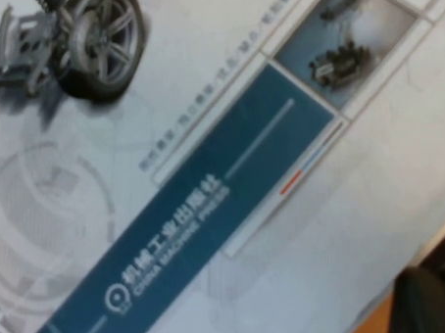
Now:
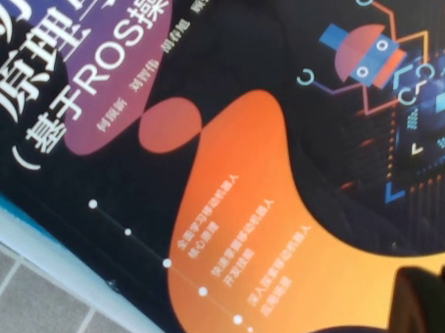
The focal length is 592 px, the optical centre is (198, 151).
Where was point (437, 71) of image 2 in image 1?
out of view
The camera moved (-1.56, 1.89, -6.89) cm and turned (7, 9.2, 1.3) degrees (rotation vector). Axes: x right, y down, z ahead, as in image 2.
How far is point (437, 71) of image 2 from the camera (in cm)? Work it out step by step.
Same point in image 1: out of view, so can't triangulate
Estimated depth ~ 21.9 cm
